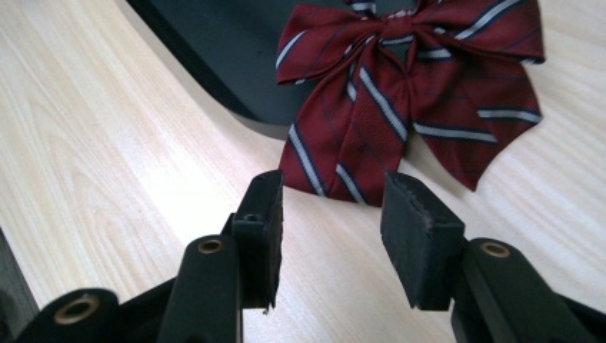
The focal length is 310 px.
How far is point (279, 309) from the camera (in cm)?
17.8
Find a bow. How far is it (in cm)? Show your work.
Location: (418, 69)
Edges: (305, 102), (538, 102)
Span in pixels = 538 - 305 = 233 px
Actual span ≈ 12.4 cm
Depth = focal length × actual span / span in pixels = 310 × 12.4 / 233 = 16.5 cm
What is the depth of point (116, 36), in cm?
25.2
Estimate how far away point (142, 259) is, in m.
0.203
